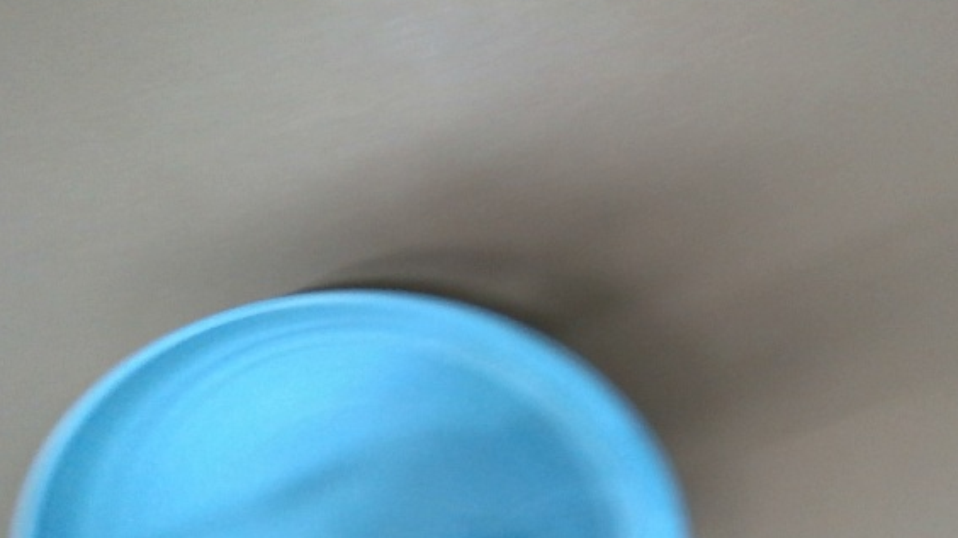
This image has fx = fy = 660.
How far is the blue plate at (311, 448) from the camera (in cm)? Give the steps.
Real size ≈ 18.3 cm
Edges: (14, 535), (664, 463)
Apparent size = √((664 - 14)² + (535 - 463)²) = 654 px
Depth = focal length × real size / apparent size = 660 × 18.3 / 654 = 18.5 cm
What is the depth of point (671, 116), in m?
0.19
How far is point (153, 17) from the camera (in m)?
0.17
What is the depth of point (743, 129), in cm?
19.0
